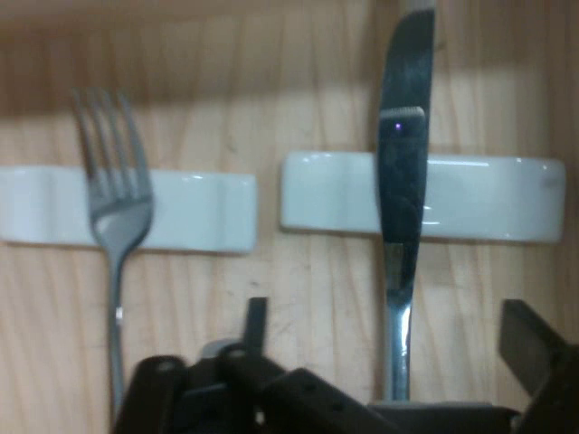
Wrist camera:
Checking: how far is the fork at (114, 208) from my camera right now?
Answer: ~25.2 centimeters
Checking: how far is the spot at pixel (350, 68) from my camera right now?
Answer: ~24.2 centimeters
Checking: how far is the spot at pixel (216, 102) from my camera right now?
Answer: ~24.8 centimeters
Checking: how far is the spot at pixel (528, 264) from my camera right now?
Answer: ~24.3 centimeters
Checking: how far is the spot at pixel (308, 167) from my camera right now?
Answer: ~24.5 centimeters
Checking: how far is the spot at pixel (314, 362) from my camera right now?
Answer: ~25.6 centimeters
